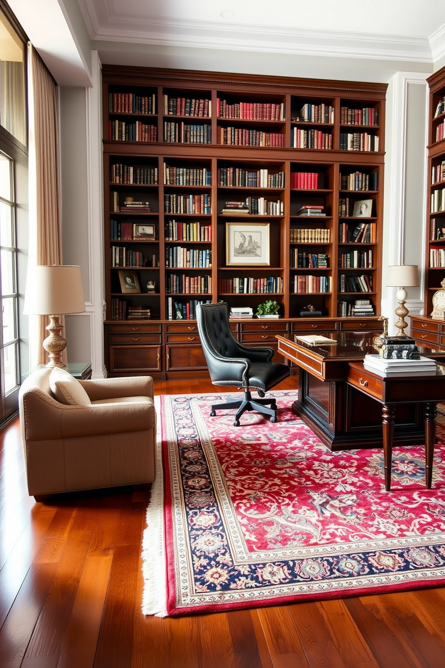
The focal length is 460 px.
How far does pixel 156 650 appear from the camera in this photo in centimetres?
149

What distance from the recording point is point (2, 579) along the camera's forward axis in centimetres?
186

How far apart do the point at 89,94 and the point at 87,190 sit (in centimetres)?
101

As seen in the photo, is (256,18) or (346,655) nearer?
(346,655)

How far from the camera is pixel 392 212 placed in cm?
581

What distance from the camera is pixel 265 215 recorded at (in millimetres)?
5770

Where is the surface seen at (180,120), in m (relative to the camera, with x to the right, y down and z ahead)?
(-0.52, -2.62, 5.71)

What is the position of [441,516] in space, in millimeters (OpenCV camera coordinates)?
(1101, 918, 2332)

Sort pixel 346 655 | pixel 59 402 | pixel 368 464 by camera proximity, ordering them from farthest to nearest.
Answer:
pixel 368 464 > pixel 59 402 > pixel 346 655

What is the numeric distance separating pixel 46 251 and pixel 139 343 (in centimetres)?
167

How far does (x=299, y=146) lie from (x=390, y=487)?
444 cm

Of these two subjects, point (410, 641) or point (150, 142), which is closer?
point (410, 641)

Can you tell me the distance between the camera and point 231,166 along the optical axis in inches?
235

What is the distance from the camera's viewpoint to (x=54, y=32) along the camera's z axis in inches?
151

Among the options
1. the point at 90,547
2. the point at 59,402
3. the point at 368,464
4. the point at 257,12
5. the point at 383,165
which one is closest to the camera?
the point at 90,547

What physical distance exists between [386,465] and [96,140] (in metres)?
4.44

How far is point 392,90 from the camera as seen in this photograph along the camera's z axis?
225 inches

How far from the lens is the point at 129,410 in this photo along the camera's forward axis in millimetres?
2510

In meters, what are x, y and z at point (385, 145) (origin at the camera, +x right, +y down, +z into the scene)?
(2.06, -2.38, 5.87)

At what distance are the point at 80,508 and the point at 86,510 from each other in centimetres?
5

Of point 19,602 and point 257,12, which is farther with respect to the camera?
point 257,12

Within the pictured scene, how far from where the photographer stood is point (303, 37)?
5.12 m

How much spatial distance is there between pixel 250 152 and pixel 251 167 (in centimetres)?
40
